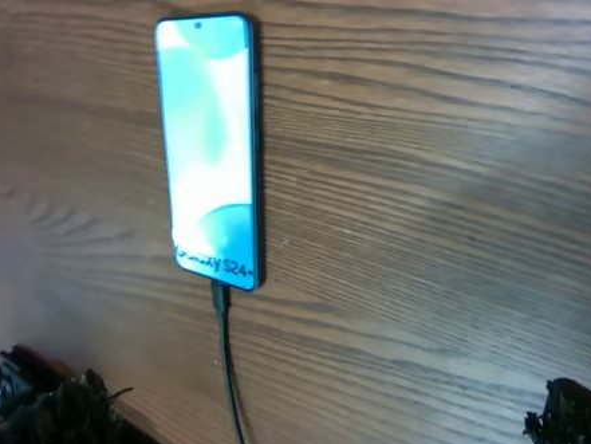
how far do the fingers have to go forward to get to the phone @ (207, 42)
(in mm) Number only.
186
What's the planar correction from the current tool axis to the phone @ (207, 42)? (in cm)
left: 7.1, up: 7.1
